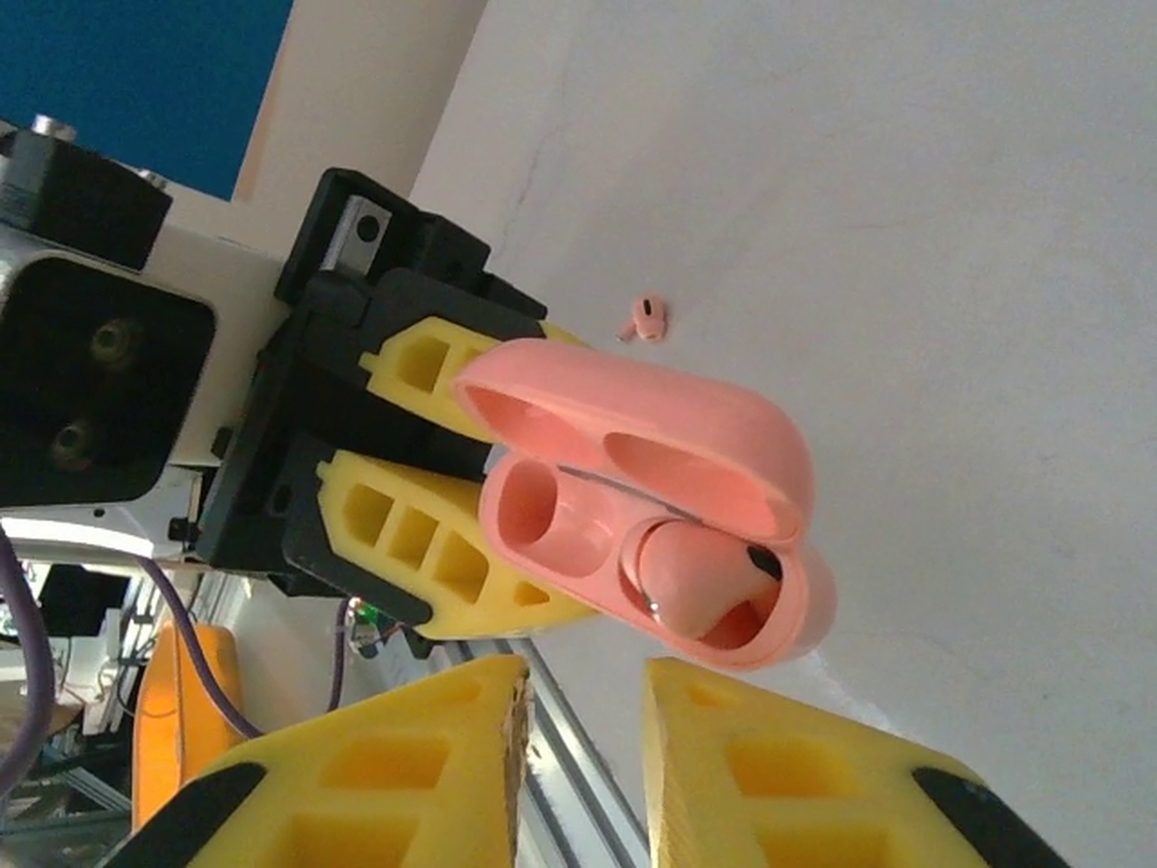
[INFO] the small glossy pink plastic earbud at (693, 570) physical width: 1.5 centimetres
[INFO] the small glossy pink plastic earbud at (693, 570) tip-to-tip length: 2.2 centimetres
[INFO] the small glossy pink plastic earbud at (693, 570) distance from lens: 9.8 centimetres
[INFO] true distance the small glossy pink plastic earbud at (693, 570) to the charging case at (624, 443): 2.0 centimetres
